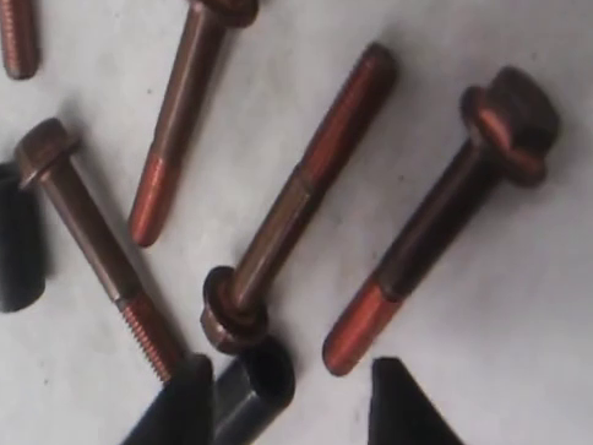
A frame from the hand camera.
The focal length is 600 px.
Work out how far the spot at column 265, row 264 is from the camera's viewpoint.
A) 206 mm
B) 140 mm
B
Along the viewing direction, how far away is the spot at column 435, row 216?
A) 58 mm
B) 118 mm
B
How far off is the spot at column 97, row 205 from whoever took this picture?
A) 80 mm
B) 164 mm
B
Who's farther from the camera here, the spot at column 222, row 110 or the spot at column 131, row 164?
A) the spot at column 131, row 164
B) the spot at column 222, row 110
A
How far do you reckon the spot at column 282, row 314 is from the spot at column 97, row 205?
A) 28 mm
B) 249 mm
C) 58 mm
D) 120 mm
C
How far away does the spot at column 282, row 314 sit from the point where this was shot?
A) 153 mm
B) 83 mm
A
